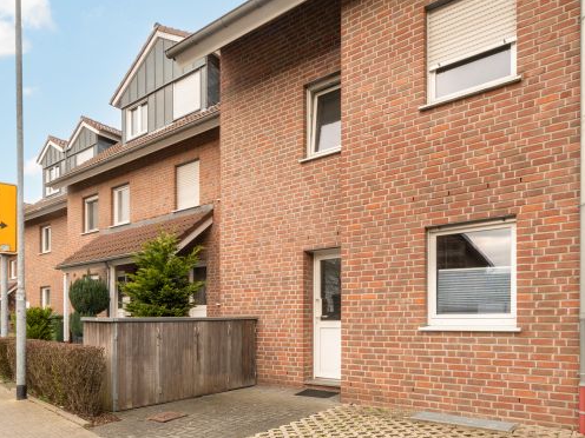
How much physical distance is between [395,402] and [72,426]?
4.25m

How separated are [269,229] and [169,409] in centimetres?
361

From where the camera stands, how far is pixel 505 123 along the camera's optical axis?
19.9 feet

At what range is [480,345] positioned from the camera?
5866mm

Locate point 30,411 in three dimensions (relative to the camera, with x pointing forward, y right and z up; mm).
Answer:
(7102, -3968, -2912)

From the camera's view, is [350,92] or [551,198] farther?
[350,92]

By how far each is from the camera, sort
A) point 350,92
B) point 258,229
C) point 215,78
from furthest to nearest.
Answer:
point 215,78
point 258,229
point 350,92

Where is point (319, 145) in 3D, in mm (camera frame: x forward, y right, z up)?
(8866, 451, 1277)

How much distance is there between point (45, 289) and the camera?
19.7 metres

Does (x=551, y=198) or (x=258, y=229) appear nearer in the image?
(x=551, y=198)

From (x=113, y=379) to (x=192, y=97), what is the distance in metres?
9.61

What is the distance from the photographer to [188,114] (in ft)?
47.0

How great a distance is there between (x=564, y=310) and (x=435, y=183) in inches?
83.7

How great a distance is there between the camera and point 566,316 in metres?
5.37

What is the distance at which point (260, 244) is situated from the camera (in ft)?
29.9

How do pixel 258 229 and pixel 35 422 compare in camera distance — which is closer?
pixel 35 422

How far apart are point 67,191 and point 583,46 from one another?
16.3 meters

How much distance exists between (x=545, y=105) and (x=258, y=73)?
5445 mm

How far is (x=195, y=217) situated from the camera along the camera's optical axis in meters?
11.3

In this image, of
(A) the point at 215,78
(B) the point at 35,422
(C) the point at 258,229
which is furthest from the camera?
(A) the point at 215,78

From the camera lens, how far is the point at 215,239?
35.8ft

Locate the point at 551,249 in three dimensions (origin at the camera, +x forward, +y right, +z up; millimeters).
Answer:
(5557, 2866, -349)

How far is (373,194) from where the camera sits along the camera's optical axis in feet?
23.2
